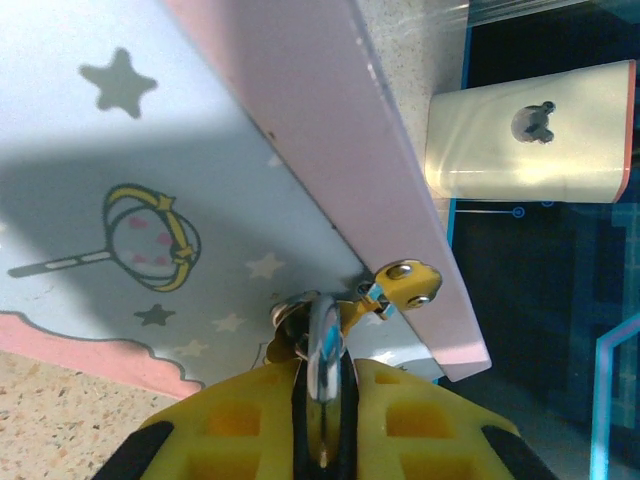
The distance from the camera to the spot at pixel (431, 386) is 8 centimeters.
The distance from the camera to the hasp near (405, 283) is 8 centimeters.
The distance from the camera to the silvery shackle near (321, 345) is 7 centimeters.
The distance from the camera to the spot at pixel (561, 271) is 56 centimeters.
